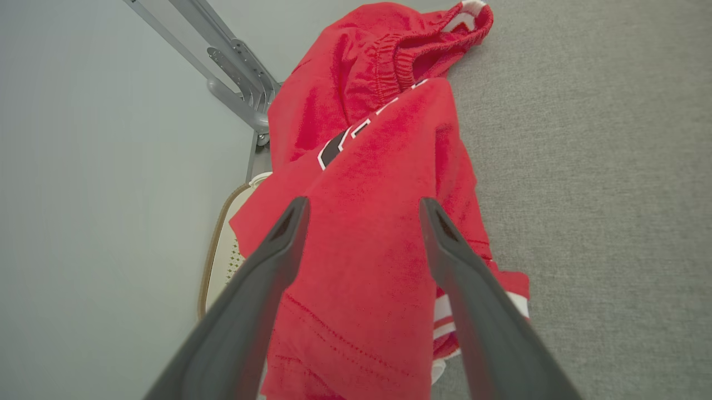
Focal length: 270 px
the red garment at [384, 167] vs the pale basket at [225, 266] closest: The red garment.
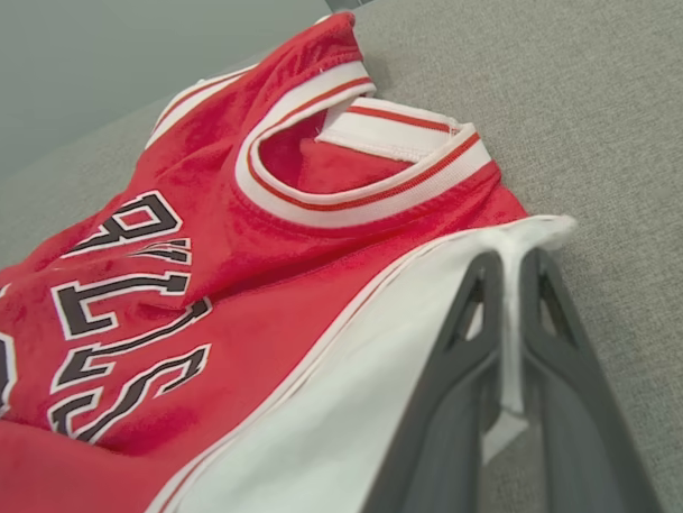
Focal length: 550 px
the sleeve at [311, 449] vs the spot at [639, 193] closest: The sleeve at [311, 449].
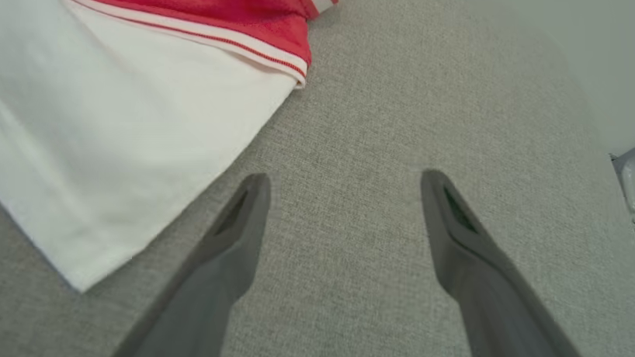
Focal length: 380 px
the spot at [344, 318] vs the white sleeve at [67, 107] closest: The white sleeve at [67, 107].
